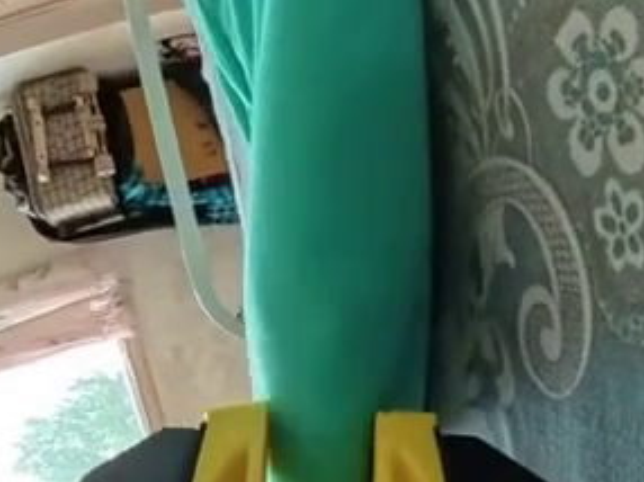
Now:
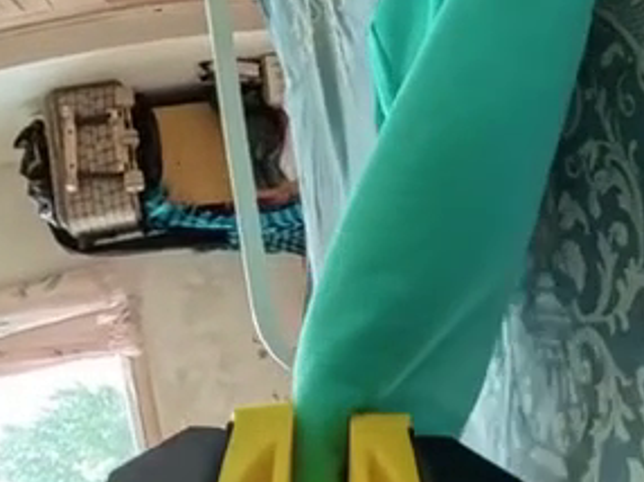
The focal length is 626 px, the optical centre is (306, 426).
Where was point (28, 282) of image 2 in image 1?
[19, 275]
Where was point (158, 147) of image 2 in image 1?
[128, 129]
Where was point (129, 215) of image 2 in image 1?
[104, 199]
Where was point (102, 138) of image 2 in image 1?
[70, 126]
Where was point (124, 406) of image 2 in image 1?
[130, 390]
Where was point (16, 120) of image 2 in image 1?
out of view
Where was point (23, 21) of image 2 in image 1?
out of view
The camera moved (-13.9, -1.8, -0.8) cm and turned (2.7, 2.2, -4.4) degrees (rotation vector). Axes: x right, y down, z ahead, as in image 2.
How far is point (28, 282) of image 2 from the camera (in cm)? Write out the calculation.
In image 1: (19, 275)
Lens distortion: too large to triangulate
Depth by eye ≈ 348.4 cm
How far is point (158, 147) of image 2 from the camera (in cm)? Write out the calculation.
In image 1: (128, 129)
Lens distortion: too large to triangulate
Depth by eye ≈ 266.4 cm
